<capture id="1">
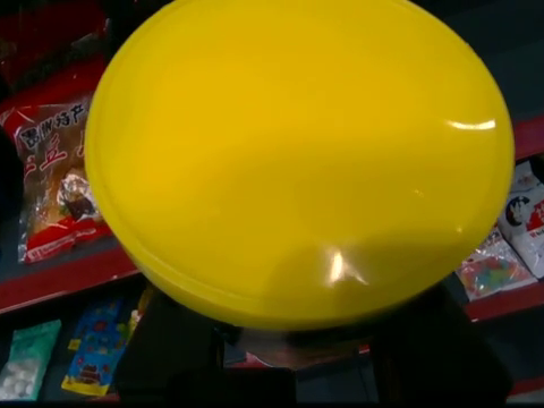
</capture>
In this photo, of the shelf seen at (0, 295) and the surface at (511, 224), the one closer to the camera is the shelf seen at (0, 295).
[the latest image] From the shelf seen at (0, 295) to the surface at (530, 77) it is 735 mm.
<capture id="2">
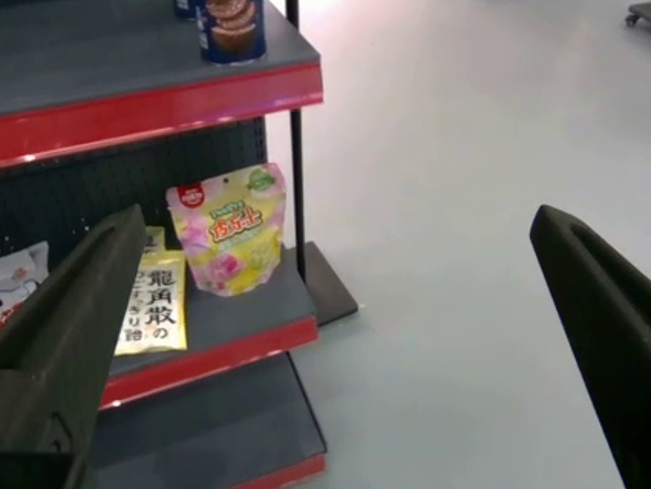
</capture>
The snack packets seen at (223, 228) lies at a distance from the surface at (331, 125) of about 1398 mm.
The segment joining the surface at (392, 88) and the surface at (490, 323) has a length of 1254 mm.
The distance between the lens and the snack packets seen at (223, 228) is 744 mm.
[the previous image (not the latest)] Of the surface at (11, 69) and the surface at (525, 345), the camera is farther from the surface at (525, 345).
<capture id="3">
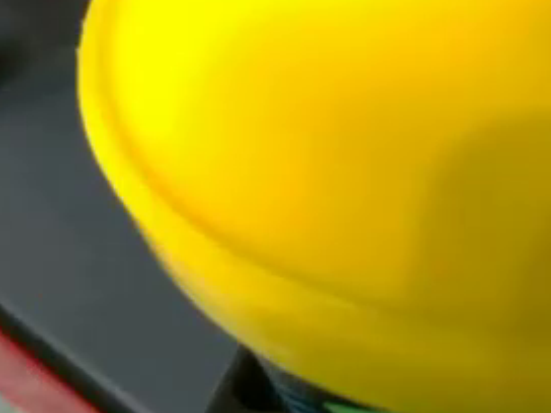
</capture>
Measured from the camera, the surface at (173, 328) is 306 mm away.
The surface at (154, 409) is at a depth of 284 mm.
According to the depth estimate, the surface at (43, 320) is 318 mm from the camera.
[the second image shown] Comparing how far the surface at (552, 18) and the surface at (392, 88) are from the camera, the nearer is the surface at (392, 88).
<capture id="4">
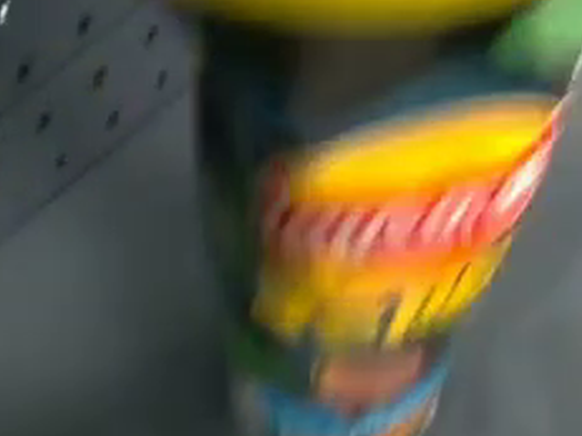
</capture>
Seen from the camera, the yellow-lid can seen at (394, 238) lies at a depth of 127 mm.
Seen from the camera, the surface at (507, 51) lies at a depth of 101 mm.
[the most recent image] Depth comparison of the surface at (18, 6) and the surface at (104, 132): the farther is the surface at (104, 132).
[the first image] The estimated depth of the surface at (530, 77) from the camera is 458 mm.
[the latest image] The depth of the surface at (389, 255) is 131 mm.
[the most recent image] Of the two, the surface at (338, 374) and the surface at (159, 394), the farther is the surface at (159, 394).
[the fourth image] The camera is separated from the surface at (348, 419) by 190 mm.
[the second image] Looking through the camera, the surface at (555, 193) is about 1839 mm away.
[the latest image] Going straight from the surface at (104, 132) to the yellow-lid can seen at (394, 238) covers 210 mm.
